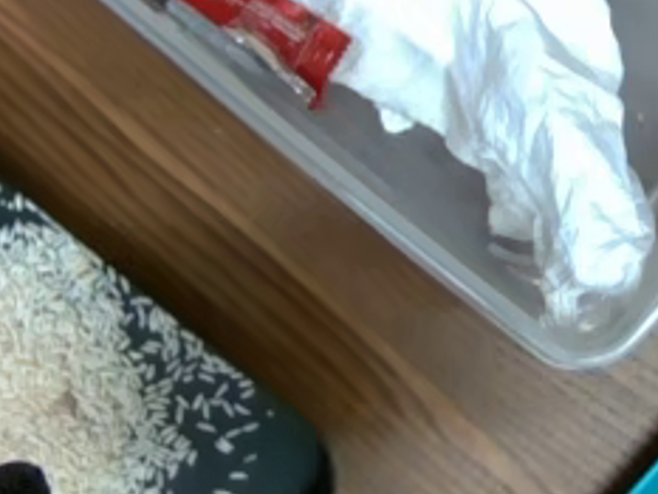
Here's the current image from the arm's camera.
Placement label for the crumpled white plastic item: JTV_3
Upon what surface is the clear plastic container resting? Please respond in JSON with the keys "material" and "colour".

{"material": "wood grain", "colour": "brown"}

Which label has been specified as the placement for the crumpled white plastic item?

The specified placement label is JTV_3.

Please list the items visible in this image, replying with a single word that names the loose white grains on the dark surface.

Rice

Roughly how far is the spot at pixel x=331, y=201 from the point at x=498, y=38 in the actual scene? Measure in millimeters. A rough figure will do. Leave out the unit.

100

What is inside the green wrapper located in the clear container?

The wrapper is red; its contents are unclear.

